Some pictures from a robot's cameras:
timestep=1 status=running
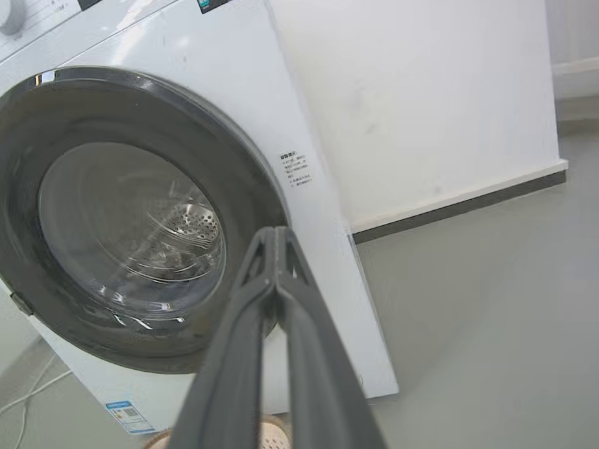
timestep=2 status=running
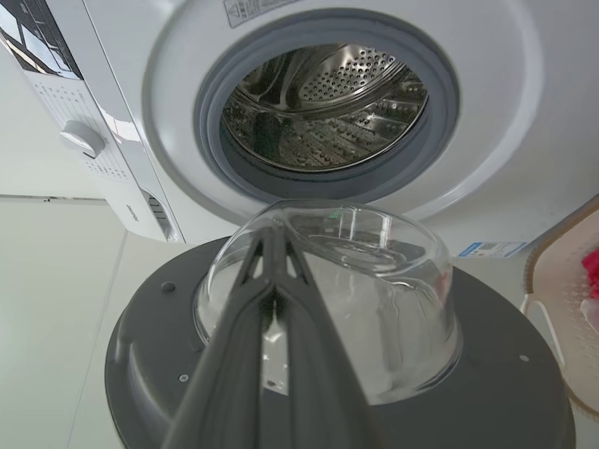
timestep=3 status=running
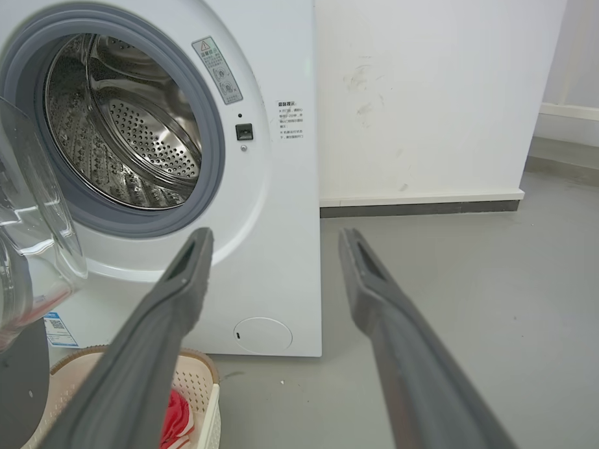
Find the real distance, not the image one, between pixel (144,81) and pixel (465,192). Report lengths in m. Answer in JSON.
{"result_m": 1.031}
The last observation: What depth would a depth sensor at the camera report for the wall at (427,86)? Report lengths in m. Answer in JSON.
{"result_m": 0.953}
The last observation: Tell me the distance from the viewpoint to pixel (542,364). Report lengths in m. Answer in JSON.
{"result_m": 0.667}
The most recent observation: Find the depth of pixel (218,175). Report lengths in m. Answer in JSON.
{"result_m": 0.473}
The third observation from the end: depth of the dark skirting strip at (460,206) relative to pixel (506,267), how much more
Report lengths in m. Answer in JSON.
{"result_m": 0.253}
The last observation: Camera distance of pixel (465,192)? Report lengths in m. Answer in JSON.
{"result_m": 1.126}
